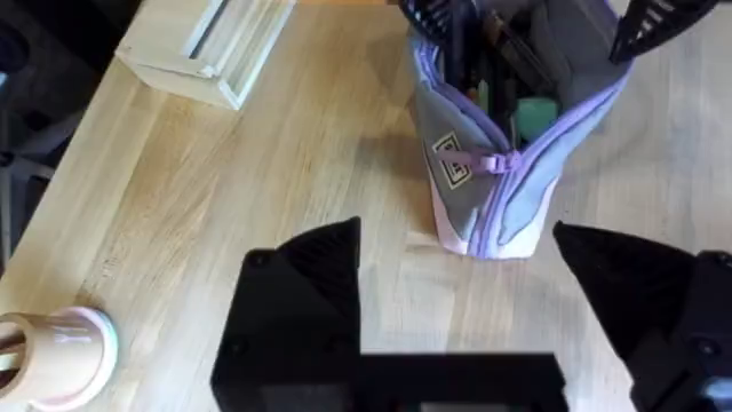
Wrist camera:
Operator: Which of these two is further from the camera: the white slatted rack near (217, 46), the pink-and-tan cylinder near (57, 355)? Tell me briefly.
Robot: The white slatted rack.
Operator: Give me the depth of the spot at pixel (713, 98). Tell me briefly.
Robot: Close to 0.339 metres.
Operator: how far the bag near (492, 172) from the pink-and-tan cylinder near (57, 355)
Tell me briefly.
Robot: It comes to 0.327 metres.
